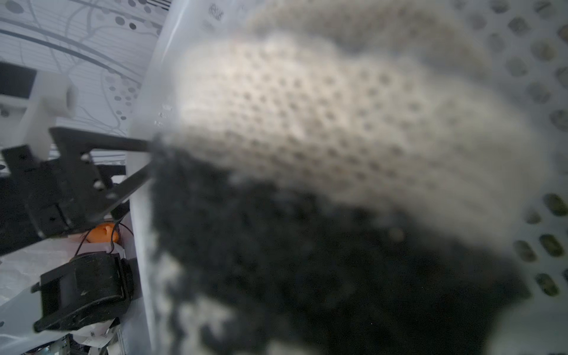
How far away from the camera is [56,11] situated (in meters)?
0.310

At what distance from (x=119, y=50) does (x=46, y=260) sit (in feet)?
1.777

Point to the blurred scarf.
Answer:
(307, 154)

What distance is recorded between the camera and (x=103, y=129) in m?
0.468

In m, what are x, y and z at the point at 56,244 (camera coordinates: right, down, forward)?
(-0.629, 0.176, 0.555)

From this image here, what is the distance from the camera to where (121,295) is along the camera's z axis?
30.3cm

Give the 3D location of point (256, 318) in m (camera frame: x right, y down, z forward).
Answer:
(-0.012, 0.066, 0.100)

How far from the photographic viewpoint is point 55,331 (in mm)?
275

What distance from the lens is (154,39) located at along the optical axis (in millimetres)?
398

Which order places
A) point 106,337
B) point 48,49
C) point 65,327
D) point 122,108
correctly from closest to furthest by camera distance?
point 65,327, point 48,49, point 122,108, point 106,337

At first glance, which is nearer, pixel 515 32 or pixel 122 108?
pixel 515 32

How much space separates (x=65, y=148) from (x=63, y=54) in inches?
13.92

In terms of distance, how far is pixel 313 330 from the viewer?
0.090 meters

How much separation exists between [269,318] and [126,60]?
1.713 ft

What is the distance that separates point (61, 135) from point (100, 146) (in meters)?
0.022

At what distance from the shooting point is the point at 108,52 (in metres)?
0.377

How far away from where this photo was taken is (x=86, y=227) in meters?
0.146
